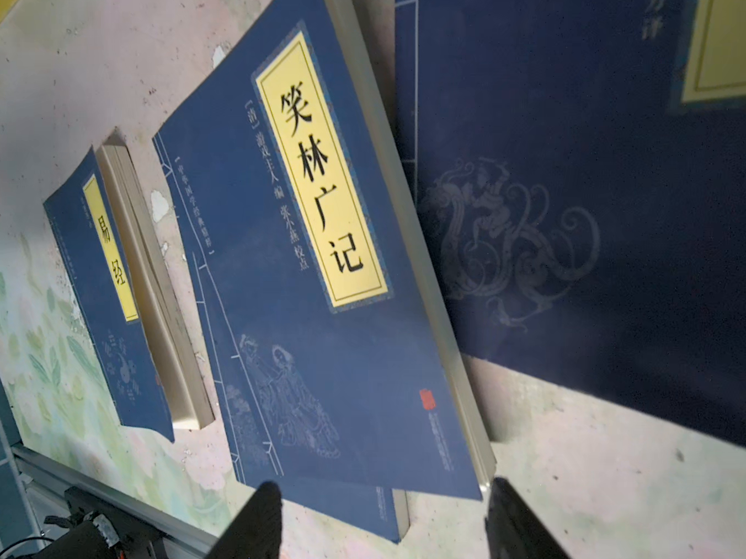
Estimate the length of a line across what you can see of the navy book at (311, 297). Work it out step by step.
Real size ≈ 20.8 cm
Edge pixels: (234, 47), (378, 510)
Apparent size = √((378 - 234)² + (510 - 47)²) = 485 px
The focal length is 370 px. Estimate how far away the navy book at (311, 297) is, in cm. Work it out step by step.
Depth = focal length × real size / apparent size = 370 × 20.8 / 485 = 15.9 cm
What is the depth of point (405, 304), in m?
0.13
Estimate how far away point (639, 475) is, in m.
0.13
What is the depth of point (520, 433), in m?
0.15
